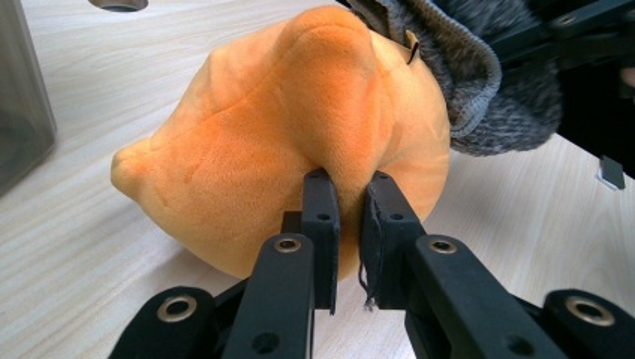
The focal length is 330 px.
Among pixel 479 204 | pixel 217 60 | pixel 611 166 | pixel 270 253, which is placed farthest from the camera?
pixel 611 166

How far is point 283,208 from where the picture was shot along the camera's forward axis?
10.8 cm

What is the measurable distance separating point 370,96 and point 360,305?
0.12m

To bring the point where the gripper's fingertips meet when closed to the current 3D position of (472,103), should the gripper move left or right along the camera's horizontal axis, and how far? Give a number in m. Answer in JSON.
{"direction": "right", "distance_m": 0.063}

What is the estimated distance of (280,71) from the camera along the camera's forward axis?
0.10 m

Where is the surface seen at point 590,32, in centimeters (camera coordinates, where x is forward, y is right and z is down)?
(12.5, 10.6, -5.7)

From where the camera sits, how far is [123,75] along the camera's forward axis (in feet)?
0.78

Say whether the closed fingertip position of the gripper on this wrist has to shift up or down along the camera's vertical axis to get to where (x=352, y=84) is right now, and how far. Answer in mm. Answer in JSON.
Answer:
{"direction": "up", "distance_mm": 34}

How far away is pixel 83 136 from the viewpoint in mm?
195

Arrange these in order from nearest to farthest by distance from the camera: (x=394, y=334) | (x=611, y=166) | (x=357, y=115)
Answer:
(x=357, y=115)
(x=394, y=334)
(x=611, y=166)

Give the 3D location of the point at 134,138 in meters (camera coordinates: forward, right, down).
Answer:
(0.204, -0.116, -0.026)

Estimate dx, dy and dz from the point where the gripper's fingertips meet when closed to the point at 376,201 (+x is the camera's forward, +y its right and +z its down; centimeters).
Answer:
(-2.6, 0.6, -0.2)

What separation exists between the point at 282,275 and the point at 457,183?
233mm

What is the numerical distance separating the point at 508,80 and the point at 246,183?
13.0cm

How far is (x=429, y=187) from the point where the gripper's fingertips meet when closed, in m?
0.04

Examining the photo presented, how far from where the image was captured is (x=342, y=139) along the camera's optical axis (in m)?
0.09

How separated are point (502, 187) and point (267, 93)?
247mm

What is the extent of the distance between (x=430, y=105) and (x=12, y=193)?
202mm

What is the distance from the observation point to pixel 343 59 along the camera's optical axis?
89 mm

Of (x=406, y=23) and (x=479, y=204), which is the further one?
(x=479, y=204)

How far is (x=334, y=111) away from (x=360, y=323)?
12.2 cm

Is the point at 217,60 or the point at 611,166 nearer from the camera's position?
the point at 217,60

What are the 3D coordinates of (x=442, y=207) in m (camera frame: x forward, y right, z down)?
(0.239, 0.092, 0.020)

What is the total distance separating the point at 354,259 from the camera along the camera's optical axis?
0.10 metres

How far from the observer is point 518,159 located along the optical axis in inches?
12.17

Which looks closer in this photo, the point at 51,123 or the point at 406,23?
the point at 406,23

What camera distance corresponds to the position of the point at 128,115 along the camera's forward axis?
215 millimetres
